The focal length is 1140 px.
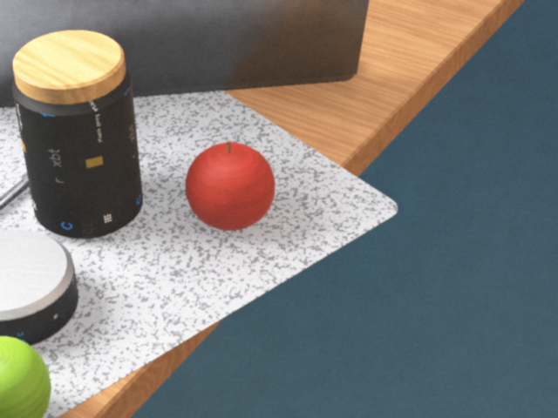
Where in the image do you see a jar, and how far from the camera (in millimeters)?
[78,133], 739 millimeters

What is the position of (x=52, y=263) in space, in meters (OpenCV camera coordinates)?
(-0.144, 0.035, 0.730)

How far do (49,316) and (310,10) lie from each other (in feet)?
1.057

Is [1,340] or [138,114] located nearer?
[1,340]

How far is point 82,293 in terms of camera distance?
75.9 centimetres

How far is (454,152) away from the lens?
201.5cm

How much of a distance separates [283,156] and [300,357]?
79.5 centimetres

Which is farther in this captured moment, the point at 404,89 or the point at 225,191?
the point at 404,89

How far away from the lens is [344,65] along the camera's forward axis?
3.097 ft

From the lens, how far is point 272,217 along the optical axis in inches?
32.31

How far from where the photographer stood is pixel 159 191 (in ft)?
2.772

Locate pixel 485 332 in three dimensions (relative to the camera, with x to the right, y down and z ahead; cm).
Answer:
(30.1, 18.0, 166.9)

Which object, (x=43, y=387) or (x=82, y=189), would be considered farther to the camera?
(x=82, y=189)

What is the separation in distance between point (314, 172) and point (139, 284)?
17.2cm

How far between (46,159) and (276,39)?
234mm

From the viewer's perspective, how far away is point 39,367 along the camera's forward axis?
2.126ft

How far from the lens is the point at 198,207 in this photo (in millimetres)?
784

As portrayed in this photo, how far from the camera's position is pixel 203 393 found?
157.9 centimetres
